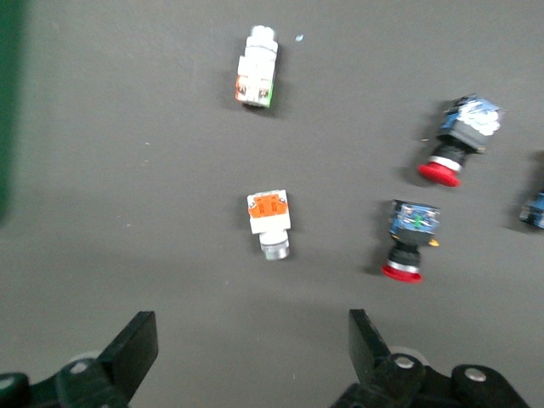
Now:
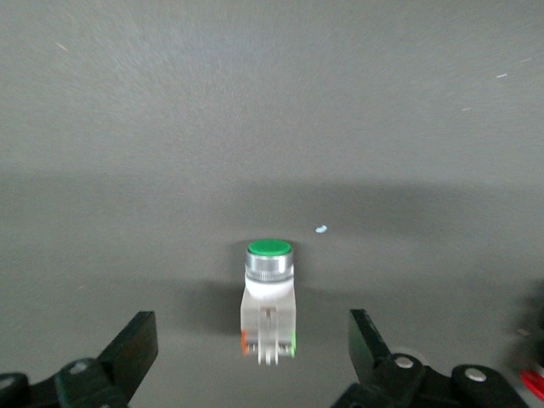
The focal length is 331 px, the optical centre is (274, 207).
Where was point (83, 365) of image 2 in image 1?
on the gripper
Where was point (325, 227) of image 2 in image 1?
[304, 37]
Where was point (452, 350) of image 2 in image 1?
[378, 147]
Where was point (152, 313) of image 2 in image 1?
on the gripper
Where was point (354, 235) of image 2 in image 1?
[322, 46]
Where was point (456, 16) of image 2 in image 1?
out of view
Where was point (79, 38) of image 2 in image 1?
out of view
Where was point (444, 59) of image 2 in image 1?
out of view
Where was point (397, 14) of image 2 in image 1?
out of view
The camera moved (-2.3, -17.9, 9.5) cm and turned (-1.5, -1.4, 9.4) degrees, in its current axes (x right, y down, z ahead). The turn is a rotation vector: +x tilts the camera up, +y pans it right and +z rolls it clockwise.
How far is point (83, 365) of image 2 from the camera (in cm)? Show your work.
Match in image 1: it moves with the camera, so can't triangulate
Estimated depth ≈ 10.6 cm
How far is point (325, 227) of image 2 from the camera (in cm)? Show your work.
Match in image 1: (304, 37)
Lens distortion: small
Corrected for the turn = (304, 37) rotated by (1.5, 1.4, -9.4) degrees = (283, 22)
Disparity in y = 22 - 227 = -205 px
Pixels from centre = 22 - 207 = -185 px
Depth = (focal length · move down - pixels from centre · move ahead) / disparity = (331 · (-17.9) - (-185) · 9.5) / (-205) = (-5924.9 - (-1757.5)) / (-205) = -4167.4 / (-205) = 20.3 cm
